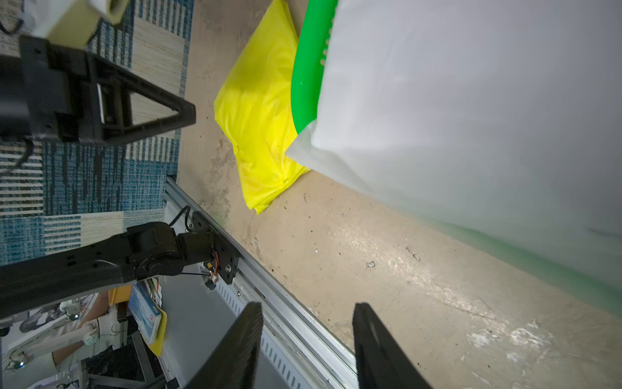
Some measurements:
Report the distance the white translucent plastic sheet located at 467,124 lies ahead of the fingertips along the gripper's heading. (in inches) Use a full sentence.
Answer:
In the gripper's forward direction, the gap from the tips to the white translucent plastic sheet located at 467,124 measures 1.5 in.
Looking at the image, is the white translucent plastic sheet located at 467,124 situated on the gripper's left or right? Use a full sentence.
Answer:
Measured against the claw, the white translucent plastic sheet located at 467,124 lies right.
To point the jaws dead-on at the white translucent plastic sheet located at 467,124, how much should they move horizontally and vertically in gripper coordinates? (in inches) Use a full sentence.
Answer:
Aligning the claw with the white translucent plastic sheet located at 467,124 in the gripper's frame takes 2.8 in right and 2.8 in up.
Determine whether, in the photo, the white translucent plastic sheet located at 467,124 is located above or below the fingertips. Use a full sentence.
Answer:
The white translucent plastic sheet located at 467,124 appears above the fingertips in the photo.
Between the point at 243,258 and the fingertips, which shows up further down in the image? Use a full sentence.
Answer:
The fingertips are further down in the image.
